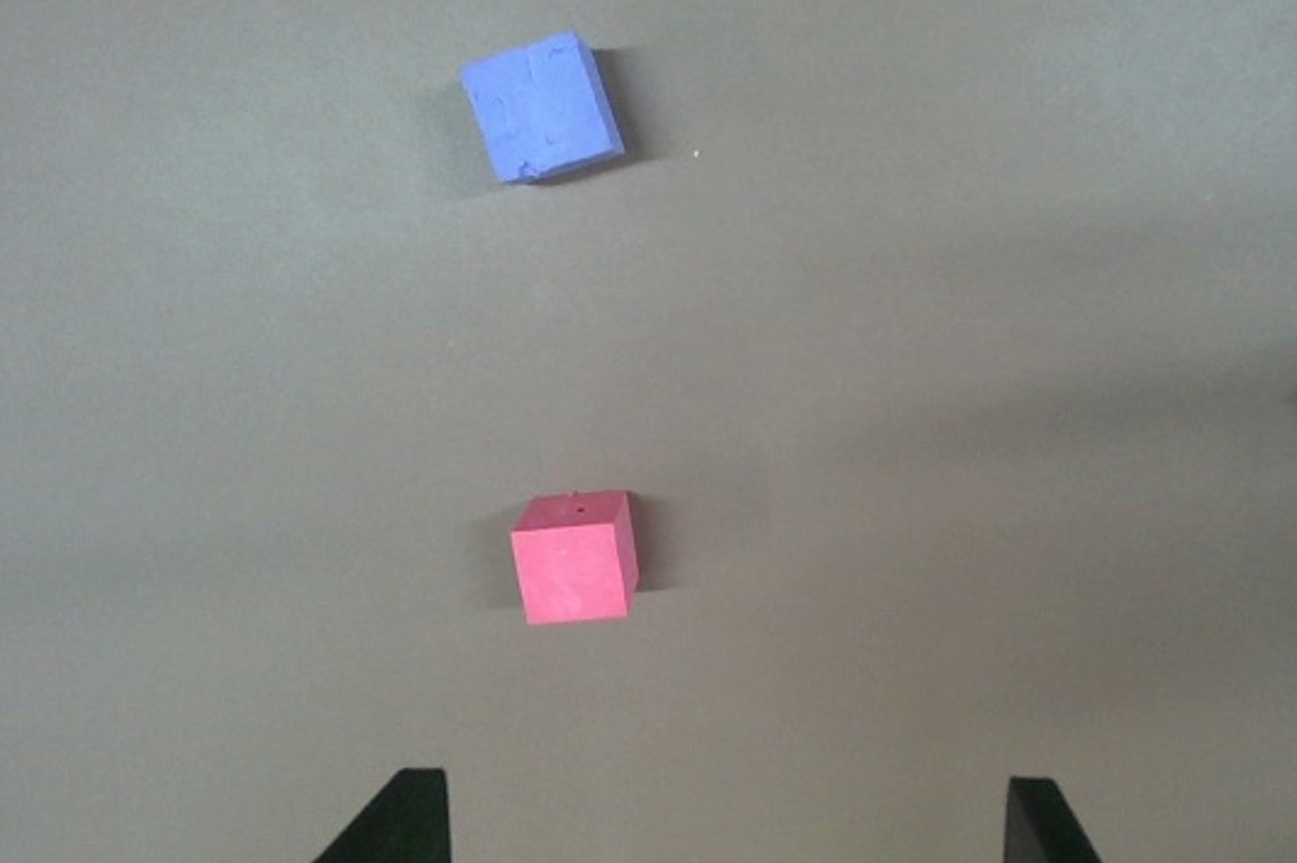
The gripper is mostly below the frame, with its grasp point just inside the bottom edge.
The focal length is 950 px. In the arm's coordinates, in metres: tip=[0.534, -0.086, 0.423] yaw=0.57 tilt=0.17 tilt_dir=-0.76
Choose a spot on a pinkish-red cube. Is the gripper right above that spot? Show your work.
Pinkish-red cube: pixel (579, 559)
Going straight down, the gripper lands at: (741, 400)
Error right in the picture ≈ -0.096 m
Error up in the picture ≈ -0.080 m
Picture right, in the arm's axes = (cos(yaw), sin(yaw)) = (cos(0.57), sin(0.57)) = (0.842, 0.540)
Picture up, in the arm's axes = (-sin(yaw), cos(yaw)) = (-0.540, 0.842)
Move = error right · picture right + error up · picture up = -0.096 · (0.842, 0.540) + (-0.080) · (-0.540, 0.842) = (-0.038, -0.119) m
Goal = tip + move = (0.534, -0.086) + (-0.038, -0.119) = (0.496, -0.205) m
Length of the move = √((-0.038)² + (-0.119)²) = 0.125 m
Lined up (within 0.02 m)? 0.125 ≥ 0.02, so no
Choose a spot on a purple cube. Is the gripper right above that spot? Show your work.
Purple cube: pixel (542, 110)
Going straight down, the gripper lands at: (741, 400)
Error right in the picture ≈ -0.095 m
Error up in the picture ≈ 0.163 m
Picture right, in the arm's axes = (cos(yaw), sin(yaw)) = (cos(0.57), sin(0.57)) = (0.842, 0.540)
Picture up, in the arm's axes = (-sin(yaw), cos(yaw)) = (-0.540, 0.842)
Move = error right · picture right + error up · picture up = -0.095 · (0.842, 0.540) + 0.163 · (-0.540, 0.842) = (-0.168, 0.086) m
Goal = tip + move = (0.534, -0.086) + (-0.168, 0.086) = (0.366, 0.000) m
Length of the move = √((-0.168)² + 0.086²) = 0.189 m
Lined up (within 0.02 m)? 0.189 ≥ 0.02, so no
